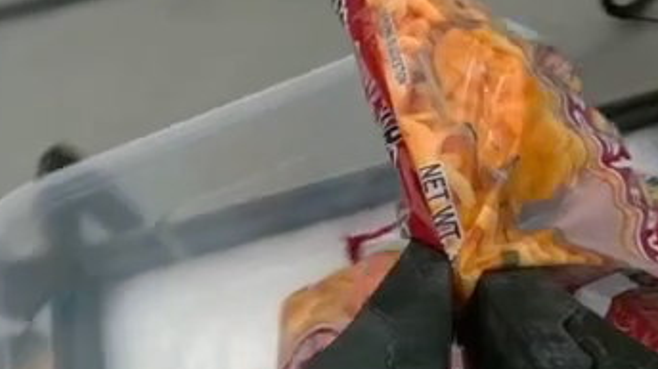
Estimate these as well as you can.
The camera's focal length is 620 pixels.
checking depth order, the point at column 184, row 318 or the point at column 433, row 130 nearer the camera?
The point at column 433, row 130.
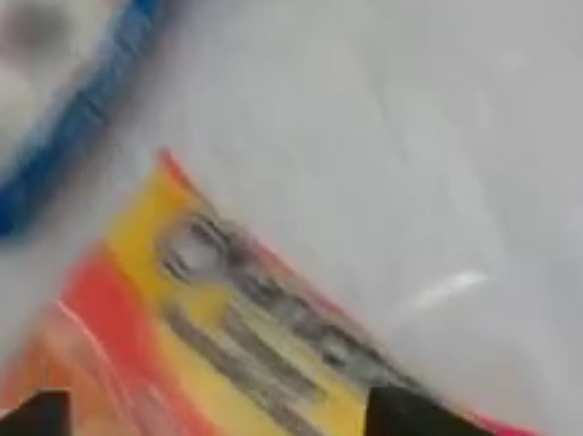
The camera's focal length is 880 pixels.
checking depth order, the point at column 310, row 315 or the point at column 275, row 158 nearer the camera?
The point at column 310, row 315.
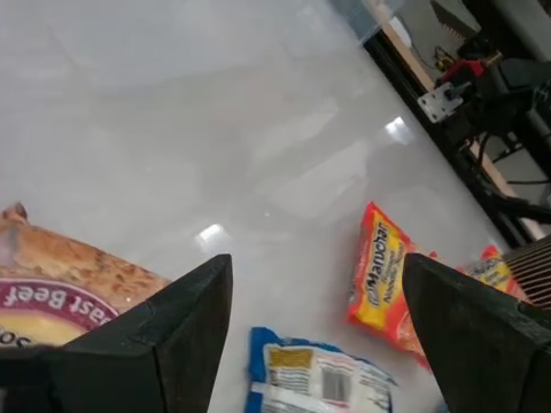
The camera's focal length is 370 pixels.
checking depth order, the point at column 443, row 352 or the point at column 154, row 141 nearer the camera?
The point at column 443, row 352.
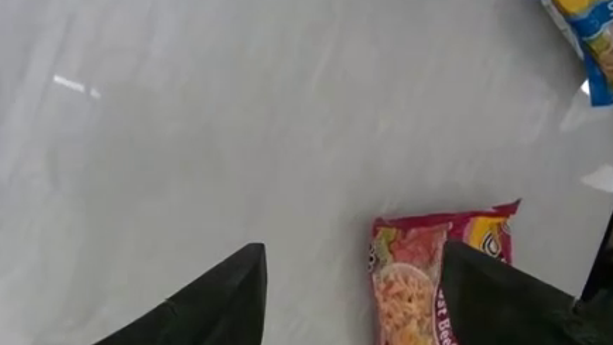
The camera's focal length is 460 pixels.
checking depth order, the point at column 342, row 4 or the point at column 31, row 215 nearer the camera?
The point at column 31, row 215.
